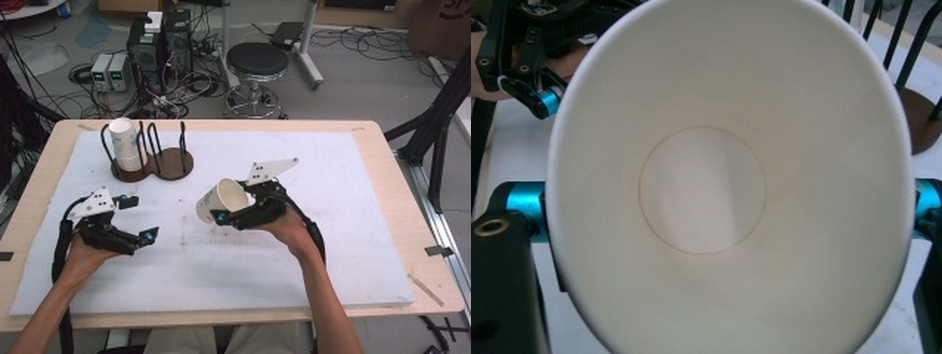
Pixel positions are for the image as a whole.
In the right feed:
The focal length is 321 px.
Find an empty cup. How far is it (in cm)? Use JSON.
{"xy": [723, 183], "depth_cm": 11.0}
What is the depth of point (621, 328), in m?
0.07
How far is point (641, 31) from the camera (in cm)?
7.0
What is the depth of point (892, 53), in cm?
29.9
